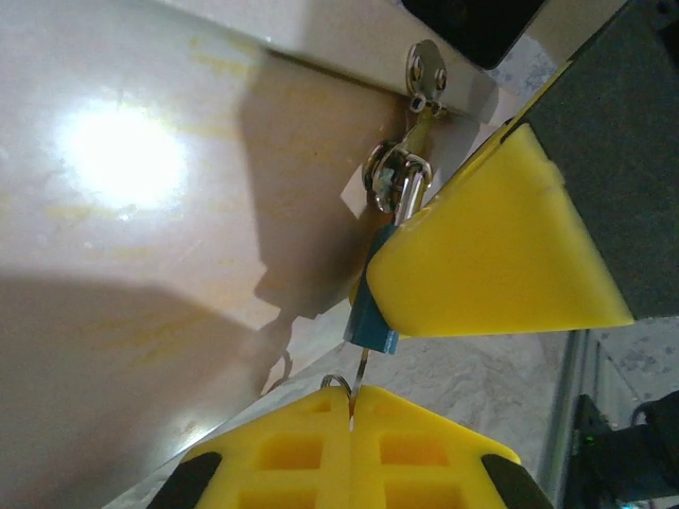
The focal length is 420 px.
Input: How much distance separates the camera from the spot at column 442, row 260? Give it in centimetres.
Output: 7.4 centimetres
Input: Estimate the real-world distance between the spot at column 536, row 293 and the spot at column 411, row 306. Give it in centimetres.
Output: 2.2 centimetres
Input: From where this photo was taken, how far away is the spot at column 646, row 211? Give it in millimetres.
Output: 68 millimetres
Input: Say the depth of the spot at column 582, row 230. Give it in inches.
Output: 2.6 inches
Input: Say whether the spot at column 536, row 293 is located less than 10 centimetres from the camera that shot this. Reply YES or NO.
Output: YES
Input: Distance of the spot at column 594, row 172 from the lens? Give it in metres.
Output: 0.068 metres
